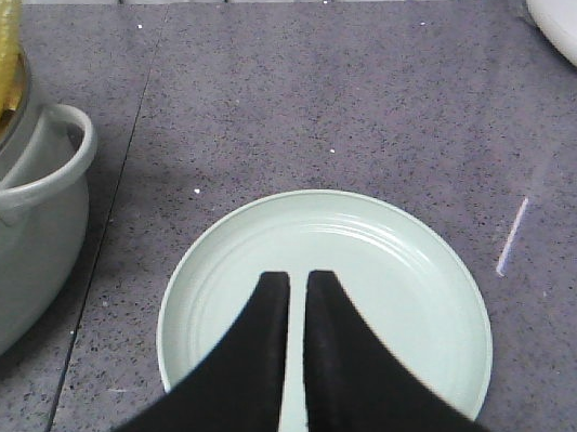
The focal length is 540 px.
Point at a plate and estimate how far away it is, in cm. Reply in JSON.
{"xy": [411, 288], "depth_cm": 35.8}
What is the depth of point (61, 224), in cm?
32.9
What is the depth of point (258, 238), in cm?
38.2
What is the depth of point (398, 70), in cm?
55.1
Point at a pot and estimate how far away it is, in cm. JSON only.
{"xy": [22, 201], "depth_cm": 27.0}
